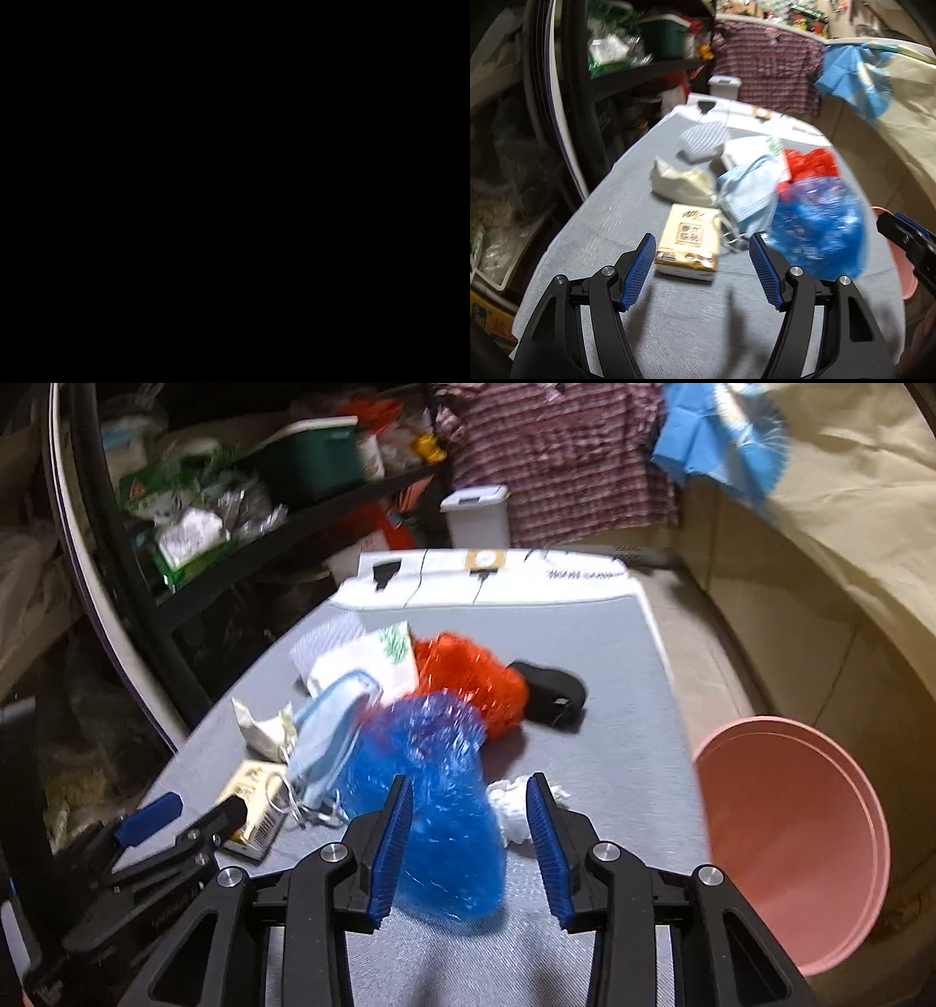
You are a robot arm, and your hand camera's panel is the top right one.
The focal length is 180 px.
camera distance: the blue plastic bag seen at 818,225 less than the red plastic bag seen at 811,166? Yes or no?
Yes
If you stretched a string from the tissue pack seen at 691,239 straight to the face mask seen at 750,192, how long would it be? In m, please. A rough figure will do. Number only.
0.08
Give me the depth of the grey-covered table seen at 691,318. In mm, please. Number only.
124
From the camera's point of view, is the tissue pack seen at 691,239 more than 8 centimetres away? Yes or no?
Yes
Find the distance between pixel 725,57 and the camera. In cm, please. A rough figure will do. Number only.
97
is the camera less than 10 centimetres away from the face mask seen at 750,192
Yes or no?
No
